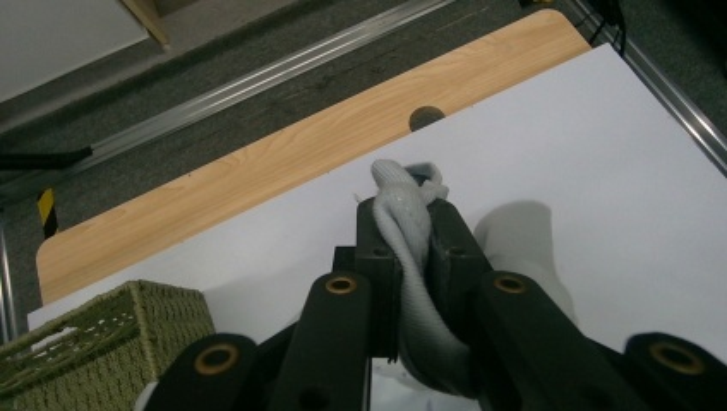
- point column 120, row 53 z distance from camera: 131 centimeters.
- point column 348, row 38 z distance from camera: 123 centimeters.
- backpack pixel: Can't see any backpack.
